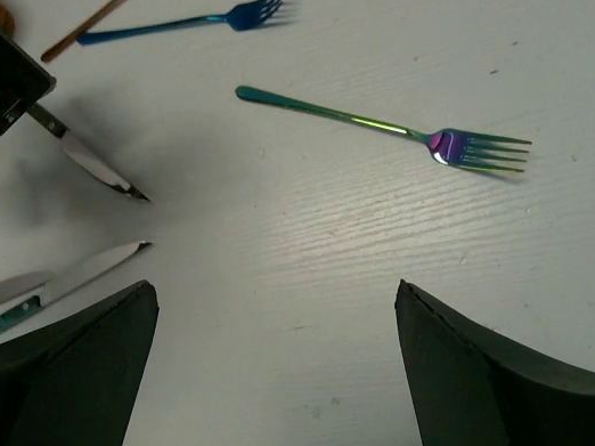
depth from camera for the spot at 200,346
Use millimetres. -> 321 mm
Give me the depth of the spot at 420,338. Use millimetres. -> 122 mm
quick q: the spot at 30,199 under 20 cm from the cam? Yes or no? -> no
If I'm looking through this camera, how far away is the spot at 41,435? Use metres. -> 0.080 m
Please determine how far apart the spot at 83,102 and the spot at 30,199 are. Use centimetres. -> 10.1 cm
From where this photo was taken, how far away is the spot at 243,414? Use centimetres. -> 30.1 cm
